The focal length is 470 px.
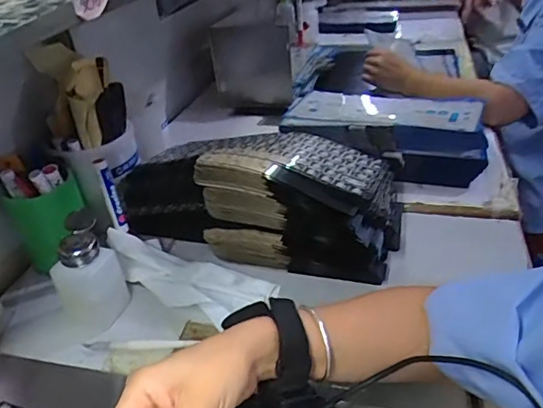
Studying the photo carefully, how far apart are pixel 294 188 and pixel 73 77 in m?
0.32

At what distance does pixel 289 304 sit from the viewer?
1.217 feet

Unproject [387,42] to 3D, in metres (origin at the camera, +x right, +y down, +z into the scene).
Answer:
(0.327, -0.456, 1.345)

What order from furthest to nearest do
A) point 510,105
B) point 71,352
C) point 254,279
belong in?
1. point 510,105
2. point 254,279
3. point 71,352

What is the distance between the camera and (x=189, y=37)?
96.7cm

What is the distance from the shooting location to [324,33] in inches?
61.46

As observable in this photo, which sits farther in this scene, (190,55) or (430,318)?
(190,55)

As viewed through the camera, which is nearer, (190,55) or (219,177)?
(219,177)

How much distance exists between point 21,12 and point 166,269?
0.42 m

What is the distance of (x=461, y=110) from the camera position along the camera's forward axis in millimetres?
762

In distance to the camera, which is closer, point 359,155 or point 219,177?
point 219,177

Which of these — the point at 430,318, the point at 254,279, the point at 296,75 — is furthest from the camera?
the point at 296,75

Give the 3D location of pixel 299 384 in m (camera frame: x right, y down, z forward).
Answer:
(0.020, 0.133, 0.350)

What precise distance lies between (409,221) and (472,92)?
0.40 m

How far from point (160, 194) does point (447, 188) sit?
0.41m

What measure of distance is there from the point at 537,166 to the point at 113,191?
886 mm

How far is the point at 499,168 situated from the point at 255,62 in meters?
0.53

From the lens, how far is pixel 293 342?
0.35m

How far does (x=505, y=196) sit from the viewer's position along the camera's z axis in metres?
0.67

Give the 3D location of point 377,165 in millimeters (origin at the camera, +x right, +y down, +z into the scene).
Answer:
(131, -48, 588)

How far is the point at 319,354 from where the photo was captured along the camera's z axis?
14.35 inches

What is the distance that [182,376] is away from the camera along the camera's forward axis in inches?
12.08

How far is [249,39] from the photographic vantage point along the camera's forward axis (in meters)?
0.96
